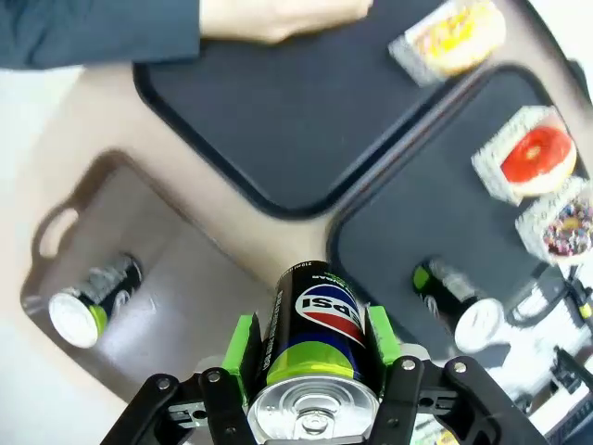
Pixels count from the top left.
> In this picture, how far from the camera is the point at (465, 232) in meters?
0.358 m.
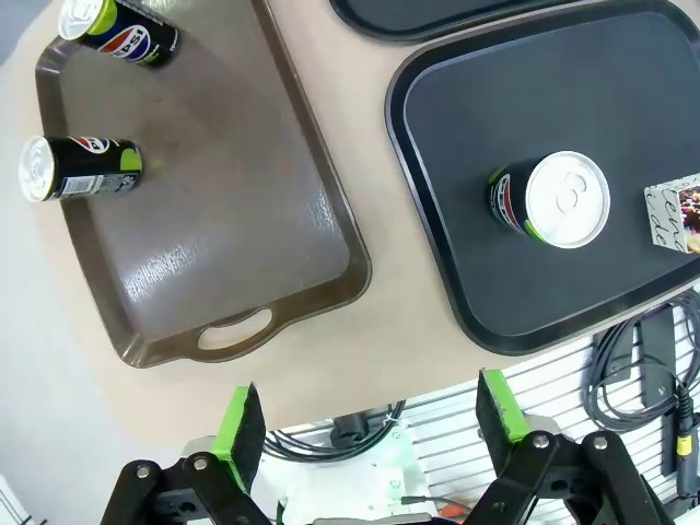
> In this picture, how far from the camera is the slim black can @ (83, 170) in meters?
0.251 m.
